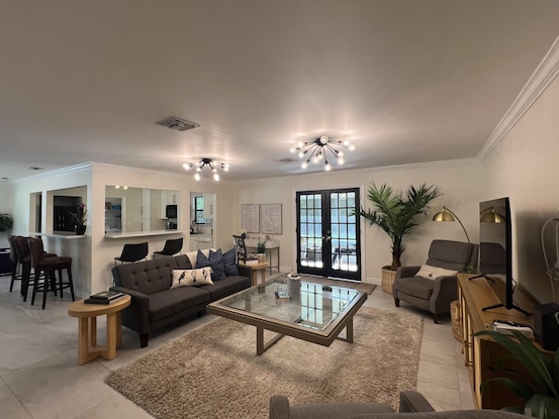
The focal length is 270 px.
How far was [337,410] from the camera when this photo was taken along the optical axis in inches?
55.3

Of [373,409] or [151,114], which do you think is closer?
[373,409]

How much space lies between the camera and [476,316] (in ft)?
6.51

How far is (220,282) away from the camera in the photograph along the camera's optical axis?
13.0 feet

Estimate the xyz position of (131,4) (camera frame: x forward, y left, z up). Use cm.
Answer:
(112, 64, 89)

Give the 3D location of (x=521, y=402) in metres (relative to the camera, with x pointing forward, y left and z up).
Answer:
(1.59, -1.39, -1.11)

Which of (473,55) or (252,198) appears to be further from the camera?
(252,198)

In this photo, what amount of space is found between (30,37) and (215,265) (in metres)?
3.29

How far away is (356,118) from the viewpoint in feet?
8.30

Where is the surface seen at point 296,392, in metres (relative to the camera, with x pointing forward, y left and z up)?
(2.20, -0.13, -1.48)

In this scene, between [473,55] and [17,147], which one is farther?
[17,147]

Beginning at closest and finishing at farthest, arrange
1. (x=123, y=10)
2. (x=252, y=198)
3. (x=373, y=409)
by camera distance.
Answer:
(x=123, y=10) → (x=373, y=409) → (x=252, y=198)

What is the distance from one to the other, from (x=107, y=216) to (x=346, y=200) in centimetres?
691

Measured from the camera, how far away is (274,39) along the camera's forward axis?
137cm

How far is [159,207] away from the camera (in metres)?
8.02

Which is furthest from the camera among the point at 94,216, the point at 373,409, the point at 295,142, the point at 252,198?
the point at 252,198

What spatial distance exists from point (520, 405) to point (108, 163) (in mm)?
5521

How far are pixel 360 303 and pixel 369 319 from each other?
73 cm

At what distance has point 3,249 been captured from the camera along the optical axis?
21.1 feet

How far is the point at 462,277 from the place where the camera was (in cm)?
309

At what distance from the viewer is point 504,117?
2.58m

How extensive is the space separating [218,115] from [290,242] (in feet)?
14.7

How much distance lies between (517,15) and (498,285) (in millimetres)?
2099
